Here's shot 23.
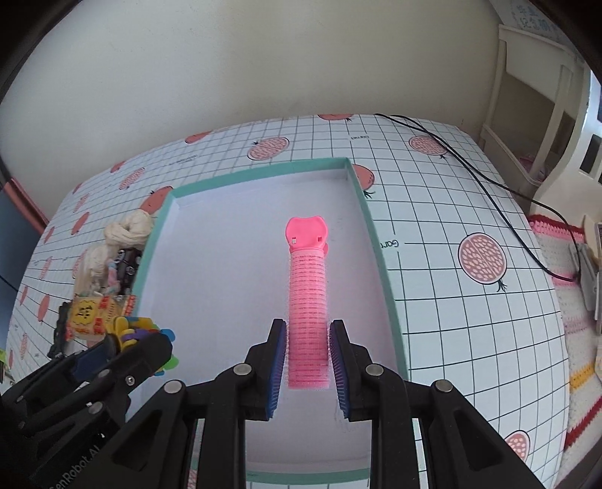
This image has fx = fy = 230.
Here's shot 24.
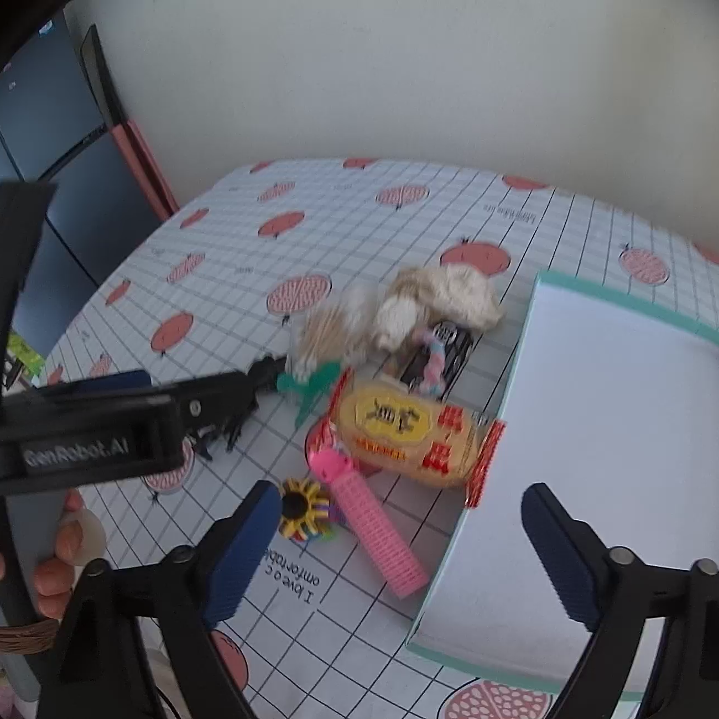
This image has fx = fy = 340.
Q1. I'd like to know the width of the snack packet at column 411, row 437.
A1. around 4.3 cm

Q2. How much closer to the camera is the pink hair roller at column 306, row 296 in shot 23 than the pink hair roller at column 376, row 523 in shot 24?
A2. 5.6 cm

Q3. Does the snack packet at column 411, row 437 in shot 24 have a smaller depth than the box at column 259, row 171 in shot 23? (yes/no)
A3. yes

